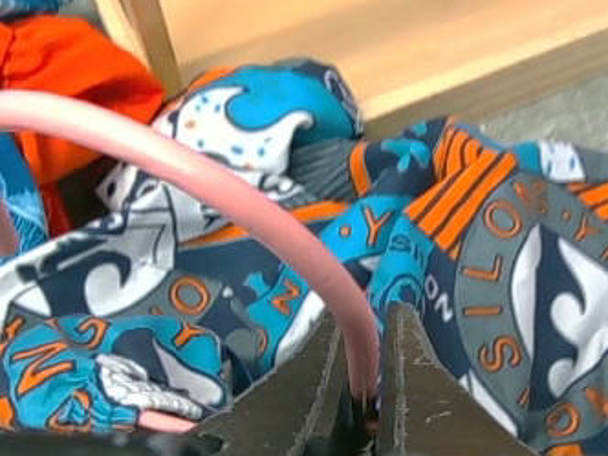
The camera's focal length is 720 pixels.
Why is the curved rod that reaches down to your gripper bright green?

It isn't green; the curved rod is pink.

Could you estimate how far the spot at <557, 282> is from the camera (cm)?

35.6 centimeters

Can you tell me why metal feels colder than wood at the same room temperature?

Metal conducts heat away from your skin faster than wood does.

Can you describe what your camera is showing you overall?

A pile of crumpled fabric with a blue, grey, white and orange print lies beside a light wooden frame or box, with a plain orange-red cloth at the upper left. A smooth pink rod curves across the view down to the dark gripper jaws at the bottom.

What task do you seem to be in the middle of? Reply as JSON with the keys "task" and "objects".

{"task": "handling clothes or fabric, with a pink curved rod at the gripper", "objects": ["patterned fabric", "pink curved rod"]}

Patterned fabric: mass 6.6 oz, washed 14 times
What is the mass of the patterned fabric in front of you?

6.6 oz

Estimate the camera's range to the spot at <99, 129>. Use cm.

10.1 centimeters

